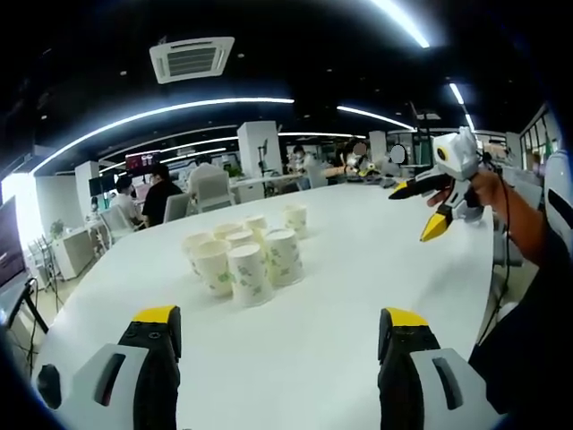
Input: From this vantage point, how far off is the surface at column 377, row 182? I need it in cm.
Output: Around 130.6 cm.
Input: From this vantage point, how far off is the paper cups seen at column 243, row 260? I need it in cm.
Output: Around 26.0 cm.
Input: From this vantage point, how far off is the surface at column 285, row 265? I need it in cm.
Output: Around 31.1 cm.
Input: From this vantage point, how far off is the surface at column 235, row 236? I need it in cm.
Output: Around 34.2 cm.
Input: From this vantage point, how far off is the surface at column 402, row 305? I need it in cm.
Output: Around 21.6 cm.
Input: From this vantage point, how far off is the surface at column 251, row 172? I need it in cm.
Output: Around 469.5 cm.
